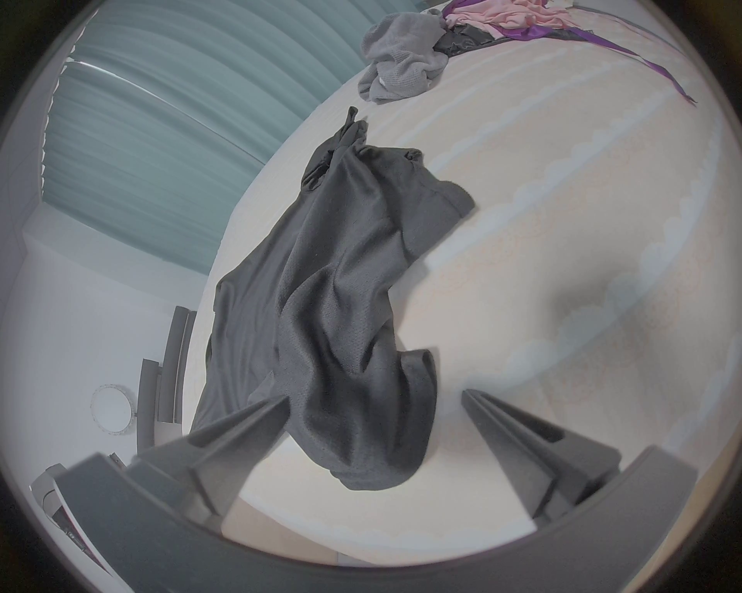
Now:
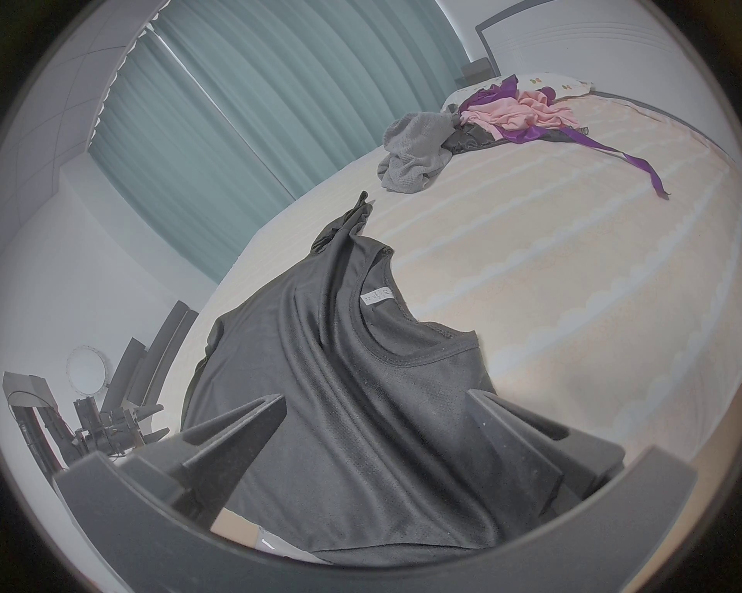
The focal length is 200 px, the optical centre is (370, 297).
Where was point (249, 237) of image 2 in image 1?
[229, 218]
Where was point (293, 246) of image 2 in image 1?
[277, 200]
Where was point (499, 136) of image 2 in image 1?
[498, 34]
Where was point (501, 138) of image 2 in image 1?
[501, 36]
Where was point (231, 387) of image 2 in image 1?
[246, 387]
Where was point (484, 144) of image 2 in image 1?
[483, 43]
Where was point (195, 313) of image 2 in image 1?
[195, 312]
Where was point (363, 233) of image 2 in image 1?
[370, 145]
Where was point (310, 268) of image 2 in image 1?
[305, 210]
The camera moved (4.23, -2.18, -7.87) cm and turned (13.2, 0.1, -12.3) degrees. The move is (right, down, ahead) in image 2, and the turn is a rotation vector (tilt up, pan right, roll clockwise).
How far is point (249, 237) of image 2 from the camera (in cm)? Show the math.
Same point in image 1: (229, 218)
Lens distortion: too large to triangulate
Estimated depth ≈ 177.8 cm
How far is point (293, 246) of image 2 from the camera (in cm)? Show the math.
Same point in image 1: (277, 200)
Lens distortion: too large to triangulate
Estimated depth ≈ 51.7 cm
